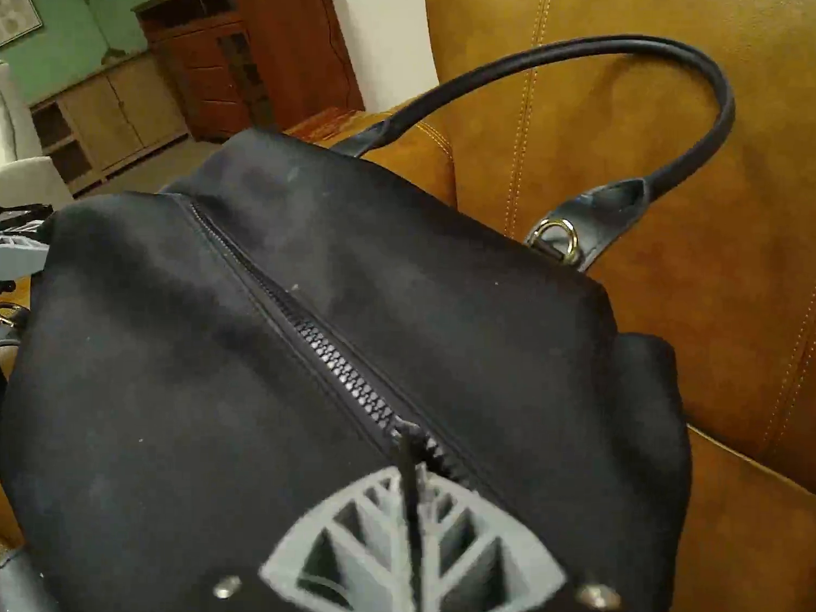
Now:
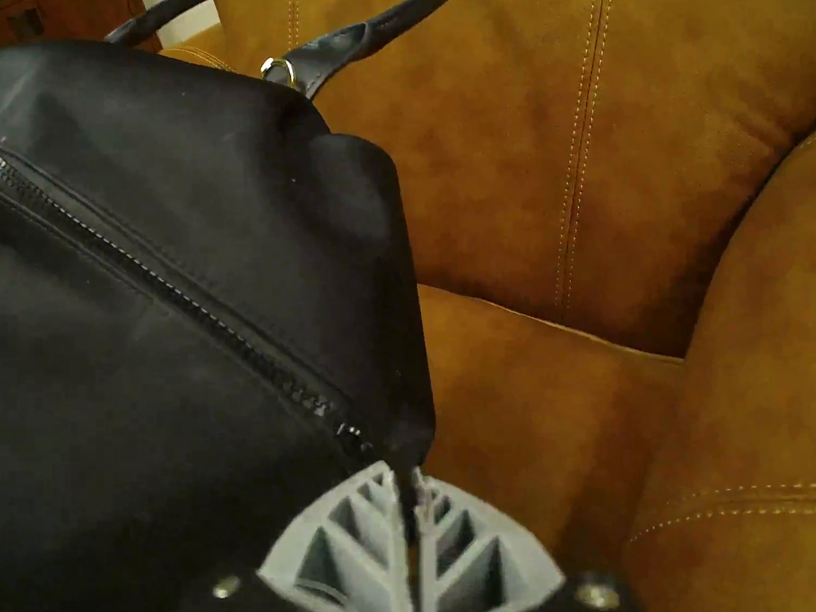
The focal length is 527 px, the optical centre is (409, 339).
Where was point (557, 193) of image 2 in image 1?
[788, 338]
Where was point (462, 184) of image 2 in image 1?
[682, 307]
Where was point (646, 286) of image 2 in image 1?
out of view
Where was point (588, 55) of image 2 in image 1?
out of view
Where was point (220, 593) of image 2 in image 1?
on the gripper
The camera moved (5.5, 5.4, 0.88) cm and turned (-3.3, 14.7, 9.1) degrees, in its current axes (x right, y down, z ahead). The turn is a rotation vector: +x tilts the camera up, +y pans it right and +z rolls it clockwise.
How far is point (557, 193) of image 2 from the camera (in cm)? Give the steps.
Same point in image 1: (788, 338)
Lens distortion: too large to triangulate
Estimated depth ≈ 39.9 cm
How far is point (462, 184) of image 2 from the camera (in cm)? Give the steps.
Same point in image 1: (682, 307)
Lens distortion: too large to triangulate
Estimated depth ≈ 43.8 cm
